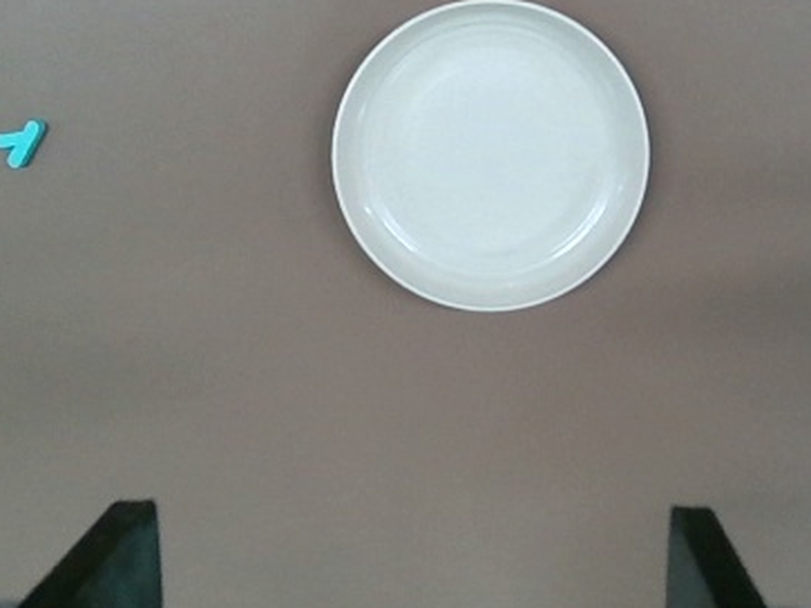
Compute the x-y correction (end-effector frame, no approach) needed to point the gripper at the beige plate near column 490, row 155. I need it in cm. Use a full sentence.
The sideways and vertical offset from the gripper's axis to the beige plate near column 490, row 155 is 2.2cm to the right and 4.9cm up.
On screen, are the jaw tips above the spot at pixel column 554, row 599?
Yes.
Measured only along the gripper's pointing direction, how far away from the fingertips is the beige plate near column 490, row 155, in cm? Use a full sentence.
The axial distance from the jaws to the beige plate near column 490, row 155 is 40.6cm.
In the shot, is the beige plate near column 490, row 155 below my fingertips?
No.
